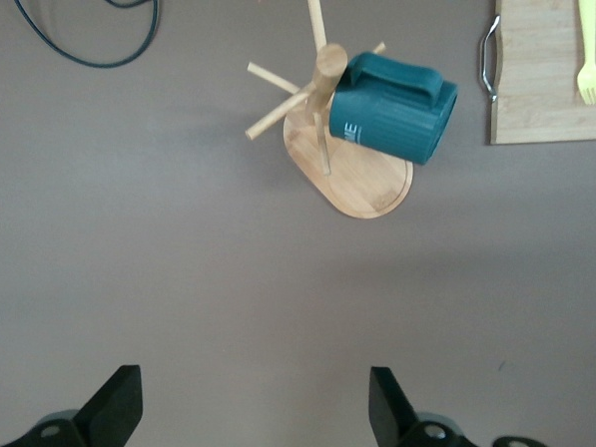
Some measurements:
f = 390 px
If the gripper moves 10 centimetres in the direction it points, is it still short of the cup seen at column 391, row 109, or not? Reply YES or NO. YES
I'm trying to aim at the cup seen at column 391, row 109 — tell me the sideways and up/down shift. 10.6 centimetres right; 16.3 centimetres up
